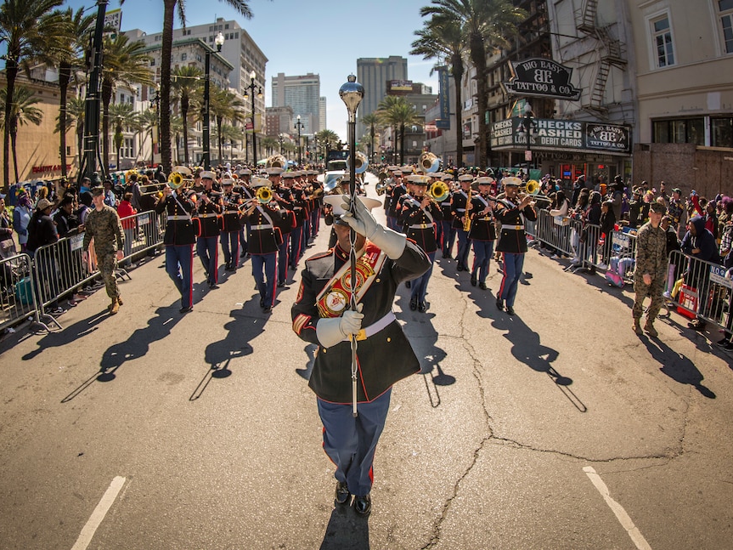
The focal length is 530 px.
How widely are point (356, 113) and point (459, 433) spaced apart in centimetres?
294

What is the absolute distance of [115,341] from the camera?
7.26 metres

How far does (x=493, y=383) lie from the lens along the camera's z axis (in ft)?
19.2

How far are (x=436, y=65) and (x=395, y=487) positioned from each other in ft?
141

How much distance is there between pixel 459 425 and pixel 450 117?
6575 centimetres

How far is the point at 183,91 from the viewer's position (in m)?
41.1

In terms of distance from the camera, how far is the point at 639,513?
12.2ft

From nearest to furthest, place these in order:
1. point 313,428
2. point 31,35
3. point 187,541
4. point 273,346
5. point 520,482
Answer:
point 187,541 → point 520,482 → point 313,428 → point 273,346 → point 31,35

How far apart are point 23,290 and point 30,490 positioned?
496cm

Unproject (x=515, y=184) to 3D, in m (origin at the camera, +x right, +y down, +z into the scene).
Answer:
(2.49, -1.50, 8.95)

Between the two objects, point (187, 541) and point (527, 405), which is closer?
point (187, 541)

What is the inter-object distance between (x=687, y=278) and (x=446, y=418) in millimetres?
5603

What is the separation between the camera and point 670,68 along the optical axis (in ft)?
75.3

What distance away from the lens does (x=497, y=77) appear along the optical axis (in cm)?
5518

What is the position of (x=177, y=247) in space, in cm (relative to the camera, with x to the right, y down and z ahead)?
(-313, -45, 866)

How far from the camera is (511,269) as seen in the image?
8625 millimetres

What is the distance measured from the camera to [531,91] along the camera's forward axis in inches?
1050

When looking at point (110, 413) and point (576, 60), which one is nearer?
point (110, 413)

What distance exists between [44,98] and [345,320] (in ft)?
186

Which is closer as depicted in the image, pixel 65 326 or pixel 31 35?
pixel 65 326

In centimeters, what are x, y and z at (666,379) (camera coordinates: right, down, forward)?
(337, 118, 607)

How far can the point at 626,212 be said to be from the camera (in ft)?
51.3

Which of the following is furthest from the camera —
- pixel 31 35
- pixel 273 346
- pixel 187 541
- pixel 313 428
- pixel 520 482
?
pixel 31 35
